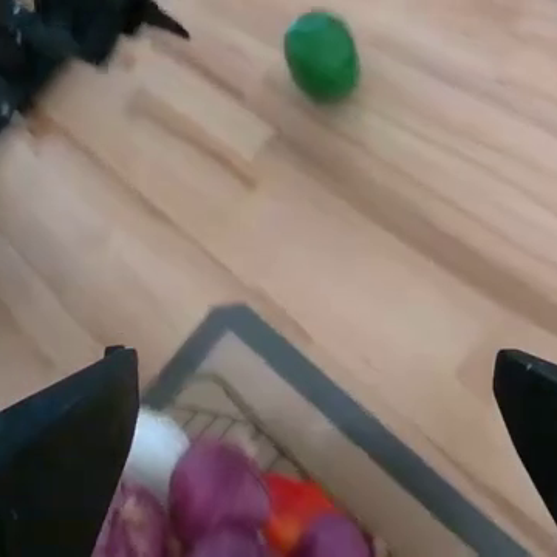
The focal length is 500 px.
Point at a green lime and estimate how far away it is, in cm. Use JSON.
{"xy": [321, 51], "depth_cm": 43.3}
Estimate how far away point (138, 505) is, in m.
0.220
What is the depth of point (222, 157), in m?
0.503
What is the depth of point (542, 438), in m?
0.091
